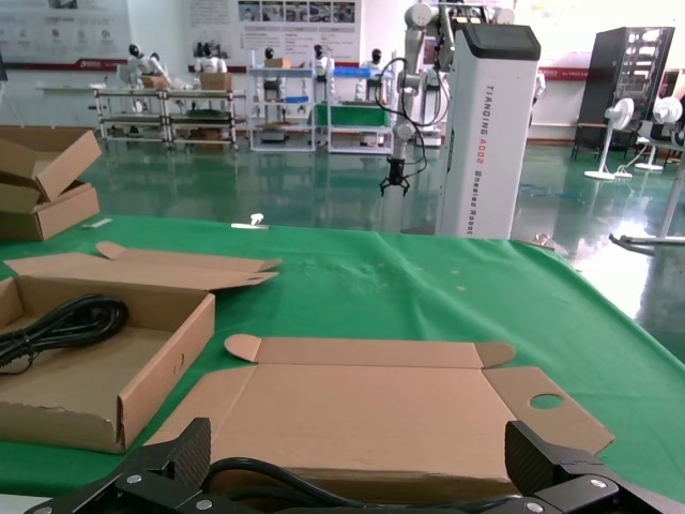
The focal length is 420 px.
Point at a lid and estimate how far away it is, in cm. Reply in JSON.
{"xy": [375, 411], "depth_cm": 33.5}
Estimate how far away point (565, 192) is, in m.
3.776
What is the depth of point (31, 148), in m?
0.828
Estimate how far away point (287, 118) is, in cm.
536.2
